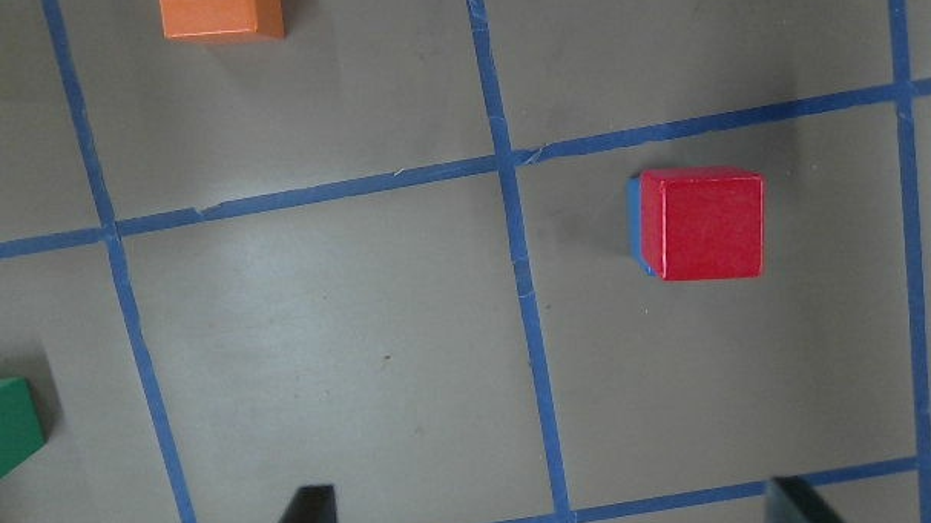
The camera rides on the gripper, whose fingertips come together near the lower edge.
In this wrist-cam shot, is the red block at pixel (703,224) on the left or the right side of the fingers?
right
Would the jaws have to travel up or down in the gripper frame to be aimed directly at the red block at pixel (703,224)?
up
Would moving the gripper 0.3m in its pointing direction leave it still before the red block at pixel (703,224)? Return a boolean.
false
